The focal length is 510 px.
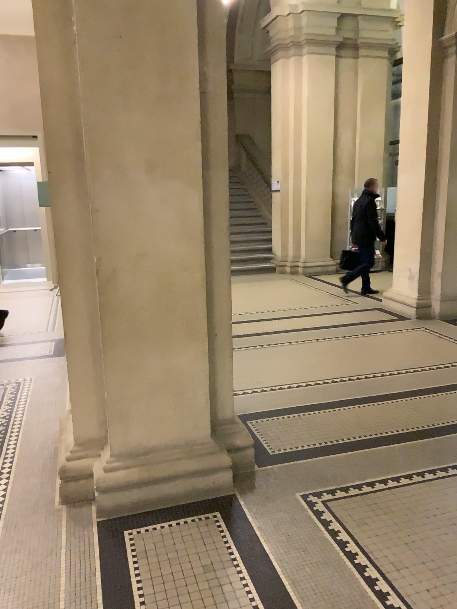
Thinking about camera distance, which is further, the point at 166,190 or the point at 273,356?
the point at 273,356

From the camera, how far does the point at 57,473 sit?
280 cm

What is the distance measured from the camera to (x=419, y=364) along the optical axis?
4594 mm

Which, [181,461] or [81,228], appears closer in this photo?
[81,228]

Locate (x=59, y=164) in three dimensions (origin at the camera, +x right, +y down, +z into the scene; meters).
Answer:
(-0.81, -0.64, 2.43)

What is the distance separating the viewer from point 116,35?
2.23 meters

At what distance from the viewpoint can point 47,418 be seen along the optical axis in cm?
361

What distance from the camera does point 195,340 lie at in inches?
104

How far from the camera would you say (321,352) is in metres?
4.98

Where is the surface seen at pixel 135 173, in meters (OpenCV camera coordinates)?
(-0.43, -0.58, 2.37)

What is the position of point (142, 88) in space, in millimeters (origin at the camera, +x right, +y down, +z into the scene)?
(-385, -955, 2303)

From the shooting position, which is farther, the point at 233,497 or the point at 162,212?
the point at 233,497

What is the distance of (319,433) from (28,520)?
1.82 m

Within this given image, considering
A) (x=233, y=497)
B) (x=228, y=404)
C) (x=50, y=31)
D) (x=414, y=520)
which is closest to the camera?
(x=50, y=31)

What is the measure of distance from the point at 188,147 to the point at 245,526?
187 centimetres

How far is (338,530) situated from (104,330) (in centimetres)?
147

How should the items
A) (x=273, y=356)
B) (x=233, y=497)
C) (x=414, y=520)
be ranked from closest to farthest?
(x=414, y=520)
(x=233, y=497)
(x=273, y=356)

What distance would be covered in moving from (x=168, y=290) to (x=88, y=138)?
80cm

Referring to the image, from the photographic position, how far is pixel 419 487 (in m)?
2.74

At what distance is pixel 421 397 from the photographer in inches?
154

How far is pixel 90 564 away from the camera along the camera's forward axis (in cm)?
222

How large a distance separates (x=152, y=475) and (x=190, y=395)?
450mm

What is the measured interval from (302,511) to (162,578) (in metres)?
0.78
